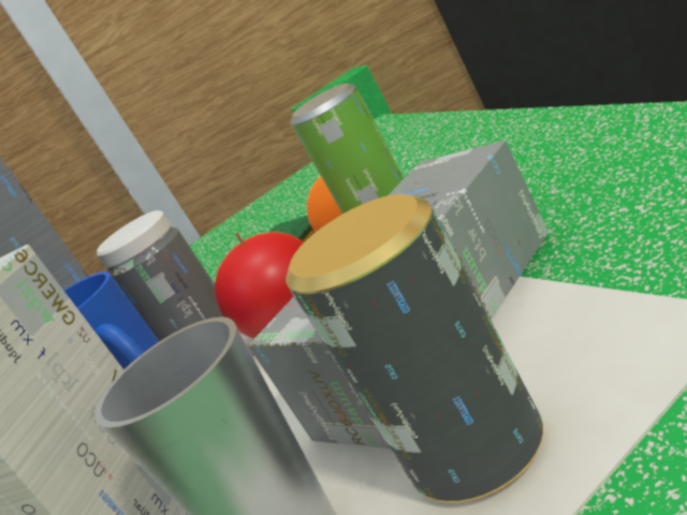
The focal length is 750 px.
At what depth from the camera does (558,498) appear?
0.299m

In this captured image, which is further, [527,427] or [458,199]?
[458,199]

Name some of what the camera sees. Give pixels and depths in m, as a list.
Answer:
- can (418, 348): 0.286 m
- jar (160, 275): 0.579 m

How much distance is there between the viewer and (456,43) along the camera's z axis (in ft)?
8.770

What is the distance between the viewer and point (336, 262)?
285mm

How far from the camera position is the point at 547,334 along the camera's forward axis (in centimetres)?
39.7

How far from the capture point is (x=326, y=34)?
2.769 meters

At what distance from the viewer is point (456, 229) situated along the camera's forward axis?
0.420 meters

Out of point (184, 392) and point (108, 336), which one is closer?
point (184, 392)

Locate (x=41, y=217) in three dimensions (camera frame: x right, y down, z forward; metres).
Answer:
(-0.216, -0.029, 0.533)

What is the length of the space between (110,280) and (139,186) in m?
2.237

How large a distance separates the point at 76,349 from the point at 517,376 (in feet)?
0.735

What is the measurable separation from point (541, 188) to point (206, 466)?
0.355 metres

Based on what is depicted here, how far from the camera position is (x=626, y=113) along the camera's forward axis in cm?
60.0

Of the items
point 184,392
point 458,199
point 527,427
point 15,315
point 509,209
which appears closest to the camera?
point 184,392

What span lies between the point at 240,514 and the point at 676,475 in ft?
0.562

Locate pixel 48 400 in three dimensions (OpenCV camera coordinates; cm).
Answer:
(-14.4, 7.0, 36.3)

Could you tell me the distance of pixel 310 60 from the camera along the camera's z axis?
9.233 feet
